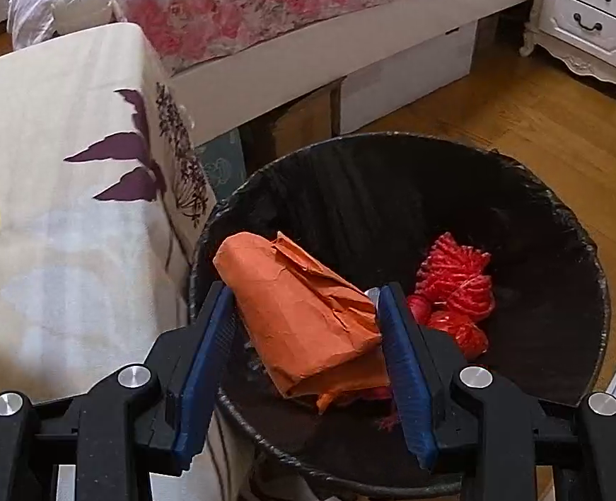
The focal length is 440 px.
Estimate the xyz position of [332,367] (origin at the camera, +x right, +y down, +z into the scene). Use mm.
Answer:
(6, 29, 106)

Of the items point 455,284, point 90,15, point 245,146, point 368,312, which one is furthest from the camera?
point 245,146

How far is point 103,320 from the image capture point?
174 mm

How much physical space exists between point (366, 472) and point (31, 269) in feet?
0.632

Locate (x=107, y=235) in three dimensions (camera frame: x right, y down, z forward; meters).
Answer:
(-0.100, -0.005, 0.202)

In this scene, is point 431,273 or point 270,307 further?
point 431,273

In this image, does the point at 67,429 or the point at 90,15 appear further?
the point at 90,15

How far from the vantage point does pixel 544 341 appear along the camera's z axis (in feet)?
0.903

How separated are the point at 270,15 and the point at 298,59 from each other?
0.141 meters

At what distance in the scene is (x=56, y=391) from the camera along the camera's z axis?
151 millimetres

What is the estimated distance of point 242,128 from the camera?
1006mm

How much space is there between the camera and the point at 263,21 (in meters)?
0.745

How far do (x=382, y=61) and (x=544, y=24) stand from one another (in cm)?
86.5

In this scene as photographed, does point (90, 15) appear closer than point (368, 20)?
Yes

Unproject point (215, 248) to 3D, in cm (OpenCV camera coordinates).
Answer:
(-6.1, -0.1, 28.4)

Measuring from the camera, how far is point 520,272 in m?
0.331

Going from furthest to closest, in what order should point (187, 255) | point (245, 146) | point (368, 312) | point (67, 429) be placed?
point (245, 146)
point (187, 255)
point (368, 312)
point (67, 429)

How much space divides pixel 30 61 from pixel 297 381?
40.2cm

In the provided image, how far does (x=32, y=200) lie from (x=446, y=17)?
4.121ft

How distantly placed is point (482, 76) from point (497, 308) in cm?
138.1

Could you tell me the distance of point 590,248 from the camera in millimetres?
259

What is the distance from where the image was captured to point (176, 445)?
0.221 feet

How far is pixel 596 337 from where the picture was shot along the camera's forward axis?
8.78 inches
